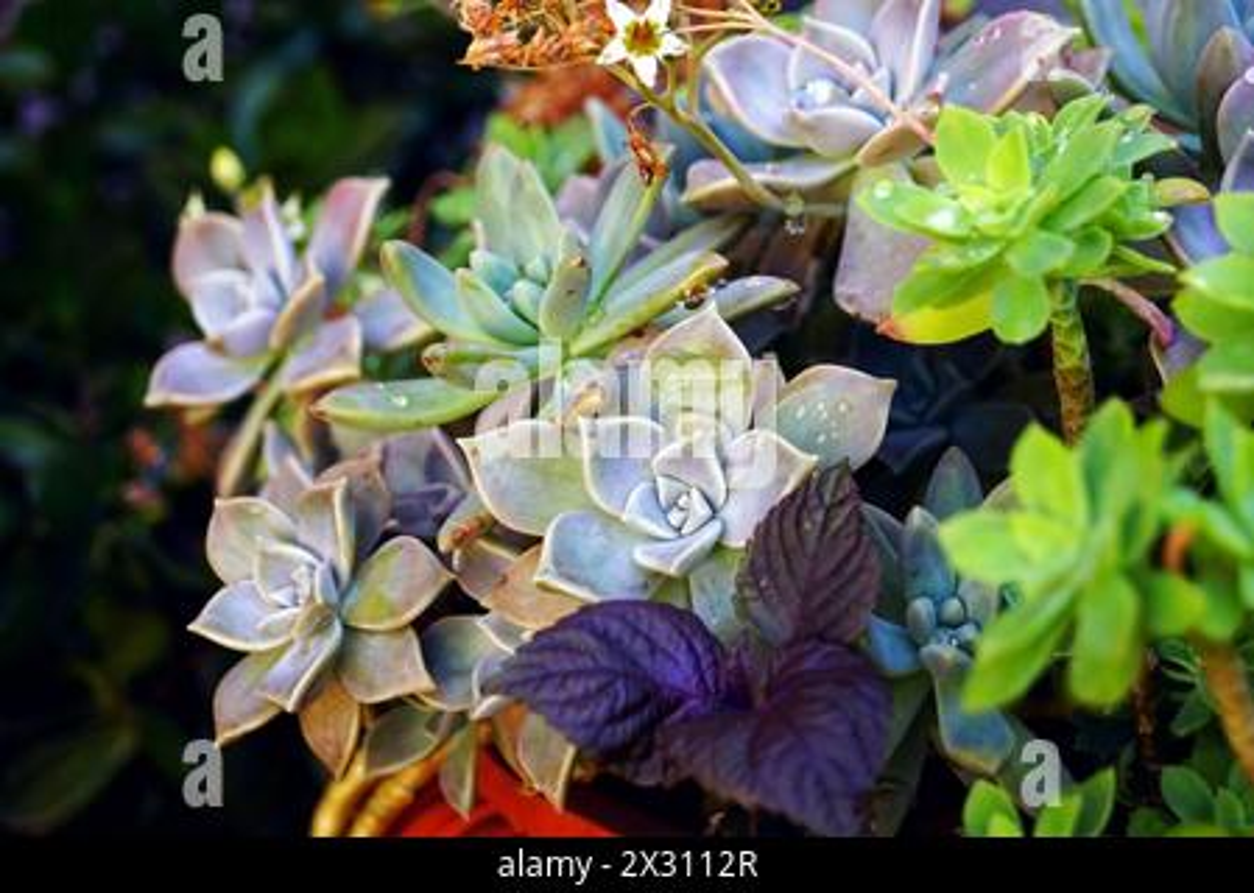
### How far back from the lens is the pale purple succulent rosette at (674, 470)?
Approx. 25.2in

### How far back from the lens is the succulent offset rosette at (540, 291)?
Approx. 27.2in

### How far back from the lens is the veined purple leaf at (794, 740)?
Approx. 22.7in

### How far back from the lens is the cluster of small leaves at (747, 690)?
Approx. 24.2in

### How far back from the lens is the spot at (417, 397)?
Approx. 26.6in

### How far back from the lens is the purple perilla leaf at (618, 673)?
Approx. 23.8in

